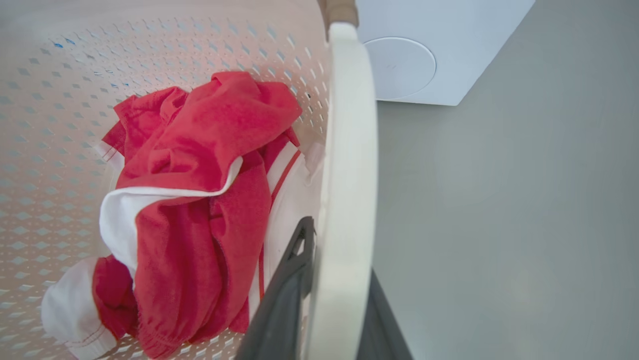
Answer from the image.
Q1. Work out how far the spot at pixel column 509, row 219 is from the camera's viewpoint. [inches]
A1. Looks like 7.5 inches.

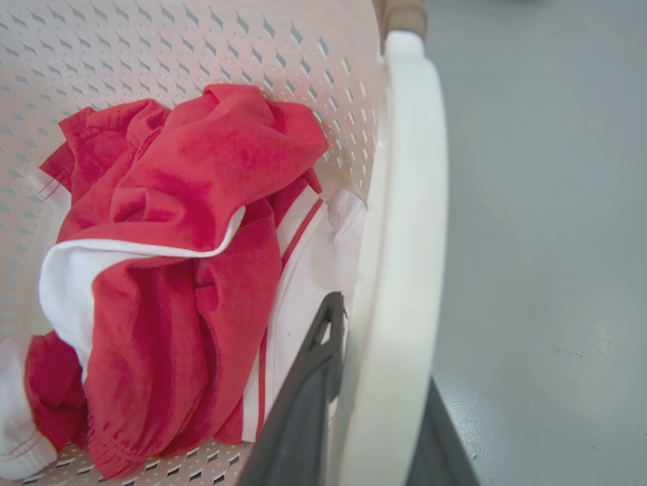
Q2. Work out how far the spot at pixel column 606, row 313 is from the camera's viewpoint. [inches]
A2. Looks like 12.2 inches.

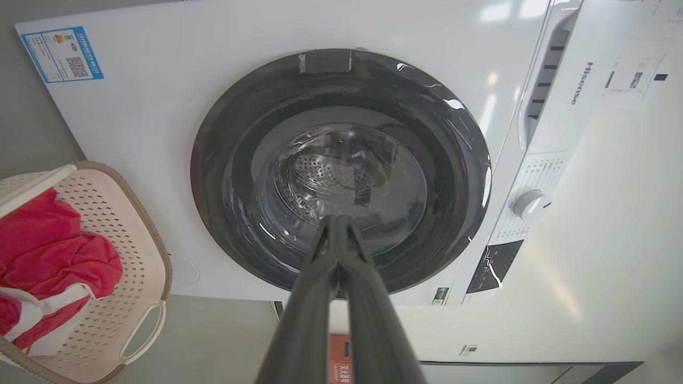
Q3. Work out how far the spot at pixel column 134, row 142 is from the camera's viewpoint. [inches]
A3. Looks like 15.8 inches.

